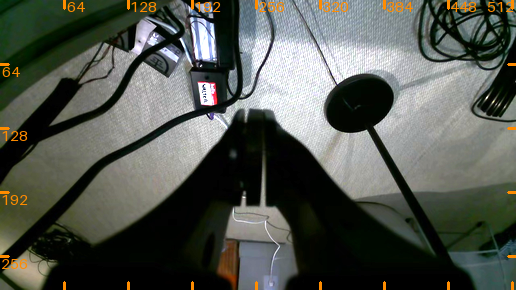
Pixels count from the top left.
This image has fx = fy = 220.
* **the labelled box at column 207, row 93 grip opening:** 86 mm
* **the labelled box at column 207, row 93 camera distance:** 566 mm
